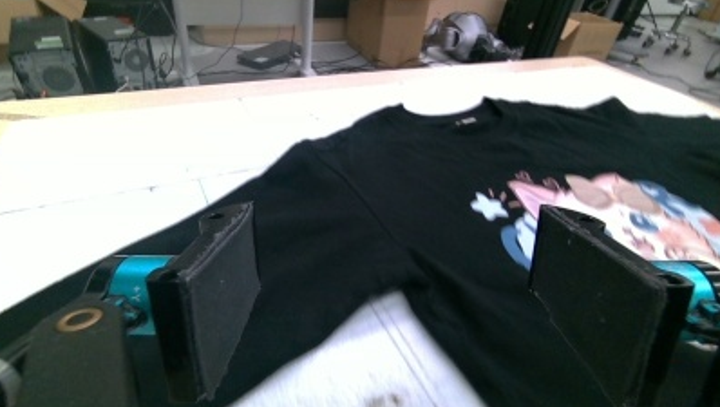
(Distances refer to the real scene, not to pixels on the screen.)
Between point (420, 223) and point (132, 143), how far is it?
Answer: ~242 mm
How far away does point (420, 223) sit from the point where this was shot?
Answer: ~268 mm
What distance is point (132, 143) from the camera at?
Answer: ~319 mm
Seen from the camera, which is farther off, point (458, 230) or point (416, 170)?
Answer: point (416, 170)
Is point (339, 290) more distant from the camera than 280 mm?
Answer: nope
